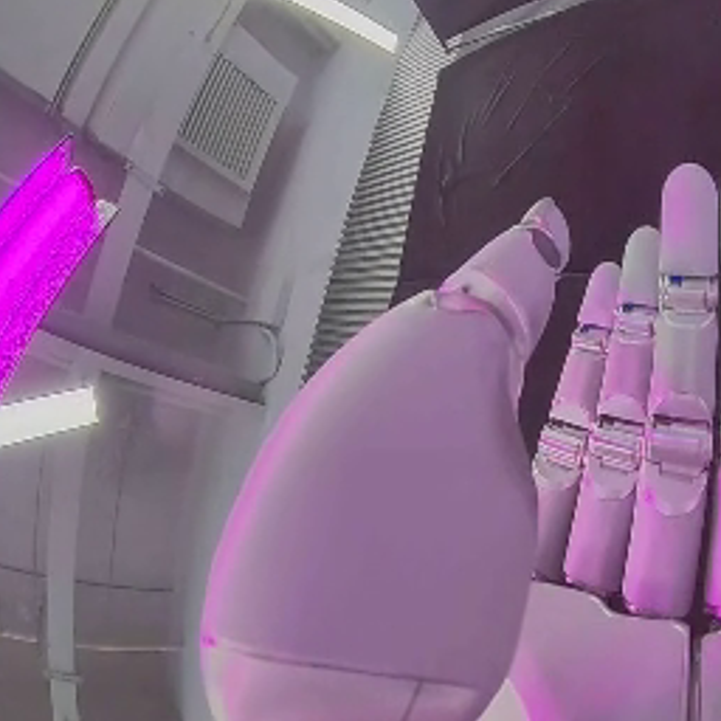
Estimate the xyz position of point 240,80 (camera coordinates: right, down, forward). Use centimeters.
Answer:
(-77.7, -127.5, 203.5)

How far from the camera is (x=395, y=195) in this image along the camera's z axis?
140.1 centimetres

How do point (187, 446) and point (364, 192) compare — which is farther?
point (187, 446)

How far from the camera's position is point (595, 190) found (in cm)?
73.3

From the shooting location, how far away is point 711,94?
510mm

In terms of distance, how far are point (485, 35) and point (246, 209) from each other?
149.3cm

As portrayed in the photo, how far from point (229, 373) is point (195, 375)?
0.588ft

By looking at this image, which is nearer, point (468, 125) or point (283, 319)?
point (468, 125)

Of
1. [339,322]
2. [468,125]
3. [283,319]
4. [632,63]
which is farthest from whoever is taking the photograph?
[283,319]

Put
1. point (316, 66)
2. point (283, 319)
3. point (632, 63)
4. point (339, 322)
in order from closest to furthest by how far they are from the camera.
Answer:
point (632, 63), point (339, 322), point (283, 319), point (316, 66)

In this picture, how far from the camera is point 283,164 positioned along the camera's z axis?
2210 mm

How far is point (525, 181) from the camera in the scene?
0.91 m

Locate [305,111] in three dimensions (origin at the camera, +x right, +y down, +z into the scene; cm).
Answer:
(-41.1, -124.5, 228.0)

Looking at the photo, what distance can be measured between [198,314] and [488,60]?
5.657ft

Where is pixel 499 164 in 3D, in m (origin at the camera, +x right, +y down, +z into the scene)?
(0.383, -0.464, 0.997)

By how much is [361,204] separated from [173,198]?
1.08m

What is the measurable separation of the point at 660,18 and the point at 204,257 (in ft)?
7.19

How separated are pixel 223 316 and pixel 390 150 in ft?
3.90

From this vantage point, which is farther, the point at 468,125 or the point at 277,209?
the point at 277,209

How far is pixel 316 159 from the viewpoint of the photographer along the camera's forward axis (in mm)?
2070

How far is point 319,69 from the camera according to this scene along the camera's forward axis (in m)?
2.34

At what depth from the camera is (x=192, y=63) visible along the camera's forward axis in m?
1.69

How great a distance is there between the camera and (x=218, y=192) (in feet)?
6.71
